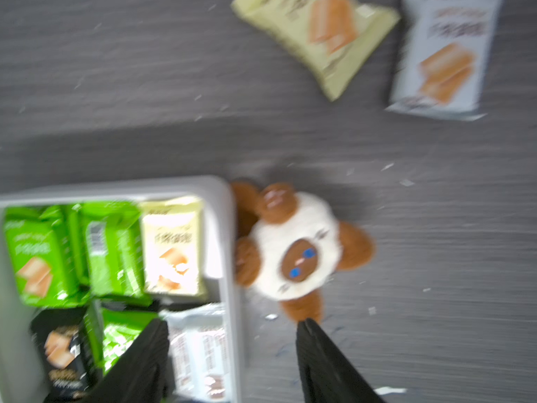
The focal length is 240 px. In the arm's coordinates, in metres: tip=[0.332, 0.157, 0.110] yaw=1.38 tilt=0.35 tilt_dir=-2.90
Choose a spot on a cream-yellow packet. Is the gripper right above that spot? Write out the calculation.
Cream-yellow packet: pixel (328, 30)
Going straight down, the gripper lands at: (255, 262)
Offset right in the image ~ 0.043 m
Offset up in the image ~ 0.138 m
Image right, in the arm's axes = (cos(yaw), sin(yaw)) = (cos(1.38), sin(1.38)) = (0.190, 0.982)
Image up, in the arm's axes = (-sin(yaw), cos(yaw)) = (-0.982, 0.190)
Move = offset right * image right + offset up * image up = 0.043 * (0.190, 0.982) + 0.138 * (-0.982, 0.190) = (-0.127, 0.068) m
Target = tip + move = (0.332, 0.157) + (-0.127, 0.068) = (0.205, 0.225) m
Distance to move = sqrt((-0.127)**2 + 0.068**2) = 0.144 m
Lined up (within 0.02 m)? 0.144 >= 0.02, so no
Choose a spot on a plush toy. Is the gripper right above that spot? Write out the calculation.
Plush toy: pixel (296, 243)
Going straight down, the gripper lands at: (255, 262)
Offset right in the image ~ 0.026 m
Offset up in the image ~ 0.012 m
Image right, in the arm's axes = (cos(yaw), sin(yaw)) = (cos(1.38), sin(1.38)) = (0.190, 0.982)
Image up, in the arm's axes = (-sin(yaw), cos(yaw)) = (-0.982, 0.190)
Move = offset right * image right + offset up * image up = 0.026 * (0.190, 0.982) + 0.012 * (-0.982, 0.190) = (-0.007, 0.028) m
Target = tip + move = (0.332, 0.157) + (-0.007, 0.028) = (0.325, 0.185) m
Distance to move = sqrt((-0.007)**2 + 0.028**2) = 0.029 m
Lined up (within 0.02 m)? 0.029 >= 0.02, so no
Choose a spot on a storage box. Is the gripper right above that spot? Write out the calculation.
Storage box: pixel (1, 316)
Going straight down, the gripper lands at: (255, 262)
Offset right in the image ~ -0.189 m
Offset up in the image ~ -0.047 m
Image right, in the arm's axes = (cos(yaw), sin(yaw)) = (cos(1.38), sin(1.38)) = (0.190, 0.982)
Image up, in the arm's axes = (-sin(yaw), cos(yaw)) = (-0.982, 0.190)
Move = offset right * image right + offset up * image up = -0.189 * (0.190, 0.982) + (-0.047) * (-0.982, 0.190) = (0.010, -0.195) m
Target = tip + move = (0.332, 0.157) + (0.010, -0.195) = (0.342, -0.038) m
Distance to move = sqrt(0.010**2 + (-0.195)**2) = 0.195 m
Lined up (within 0.02 m)? 0.195 >= 0.02, so no
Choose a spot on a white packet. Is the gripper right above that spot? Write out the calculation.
White packet: pixel (449, 12)
Going straight down, the gripper lands at: (255, 262)
Offset right in the image ~ 0.113 m
Offset up in the image ~ 0.144 m
Image right, in the arm's axes = (cos(yaw), sin(yaw)) = (cos(1.38), sin(1.38)) = (0.190, 0.982)
Image up, in the arm's axes = (-sin(yaw), cos(yaw)) = (-0.982, 0.190)
Move = offset right * image right + offset up * image up = 0.113 * (0.190, 0.982) + 0.144 * (-0.982, 0.190) = (-0.120, 0.138) m
Target = tip + move = (0.332, 0.157) + (-0.120, 0.138) = (0.212, 0.295) m
Distance to move = sqrt((-0.120)**2 + 0.138**2) = 0.183 m
Lined up (within 0.02 m)? 0.183 >= 0.02, so no
